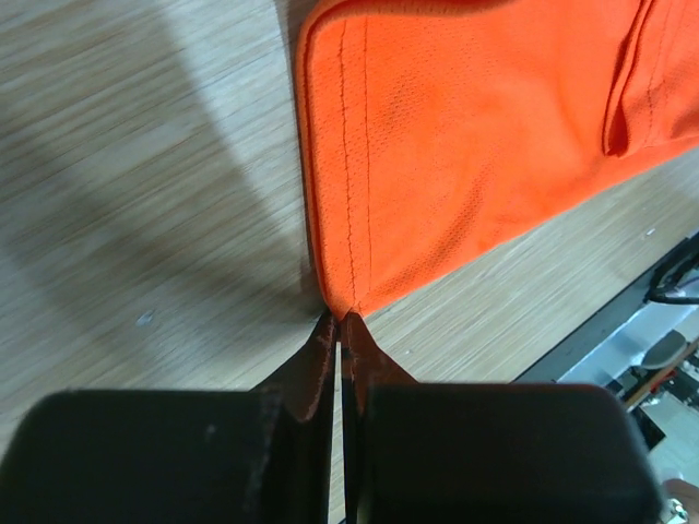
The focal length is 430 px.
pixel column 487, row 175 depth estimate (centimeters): 15
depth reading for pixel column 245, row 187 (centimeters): 10
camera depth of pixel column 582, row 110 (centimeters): 17
